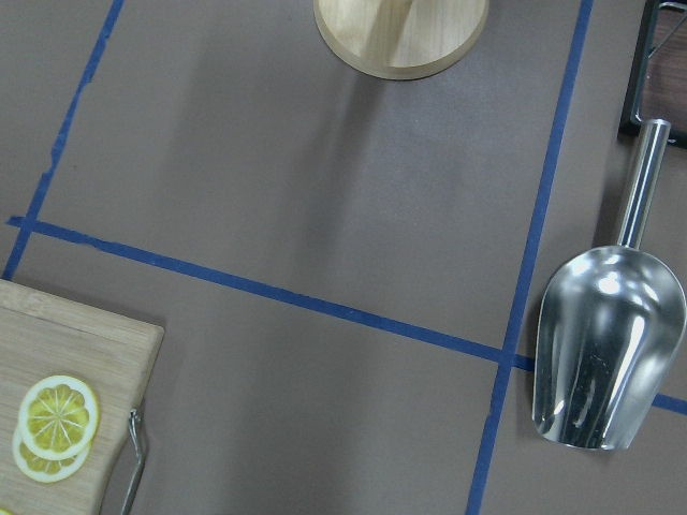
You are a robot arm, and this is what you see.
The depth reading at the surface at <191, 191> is 16 inches.
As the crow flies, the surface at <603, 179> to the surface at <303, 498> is 13 inches.
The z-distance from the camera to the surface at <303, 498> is 14 inches.
